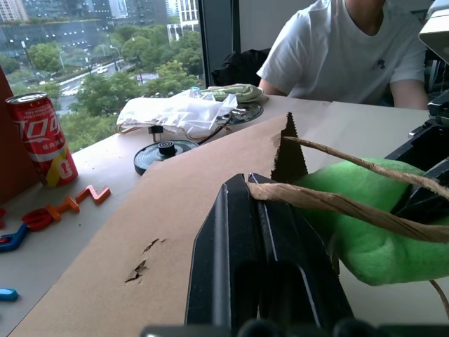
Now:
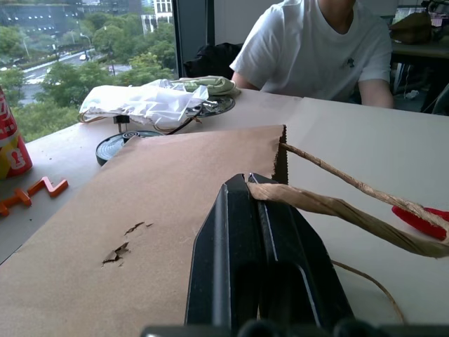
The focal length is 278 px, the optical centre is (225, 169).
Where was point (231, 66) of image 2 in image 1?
[258, 73]
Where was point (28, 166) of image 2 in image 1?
[74, 175]
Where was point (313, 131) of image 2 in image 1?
[345, 137]
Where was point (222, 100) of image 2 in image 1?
[250, 107]
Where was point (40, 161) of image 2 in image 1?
[84, 171]
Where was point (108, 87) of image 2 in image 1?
[142, 99]
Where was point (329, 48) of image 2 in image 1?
[358, 51]
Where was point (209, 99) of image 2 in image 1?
[238, 107]
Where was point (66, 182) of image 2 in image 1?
[108, 190]
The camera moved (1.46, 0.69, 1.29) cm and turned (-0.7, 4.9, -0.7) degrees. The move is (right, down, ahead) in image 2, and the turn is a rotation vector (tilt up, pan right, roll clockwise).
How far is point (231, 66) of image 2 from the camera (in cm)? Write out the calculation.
In image 1: (258, 73)
Lens distortion: small
With the camera's turn undone = (258, 73) rotated by (0.7, -4.9, 0.7) degrees = (235, 70)
Shift in x = 235 - 231 = 4 px, too small to triangulate
Depth ≈ 83.4 cm
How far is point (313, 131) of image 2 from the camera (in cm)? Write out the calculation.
In image 1: (345, 137)
Lens distortion: small
With the camera's turn undone = (345, 137) rotated by (0.7, -4.9, 0.7) degrees = (318, 136)
Shift in x = 318 - 313 = 5 px, too small to triangulate
Depth ≈ 51.8 cm
